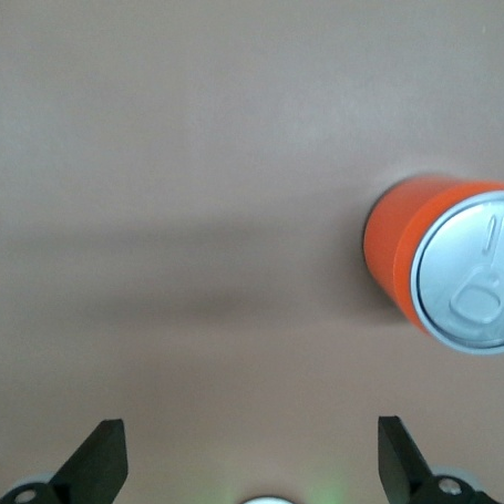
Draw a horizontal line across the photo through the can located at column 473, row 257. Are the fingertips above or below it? below
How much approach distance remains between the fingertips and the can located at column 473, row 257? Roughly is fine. approx. 26 cm
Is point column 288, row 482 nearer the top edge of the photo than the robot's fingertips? no
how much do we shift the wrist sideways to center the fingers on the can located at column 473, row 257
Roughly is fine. right: 20 cm
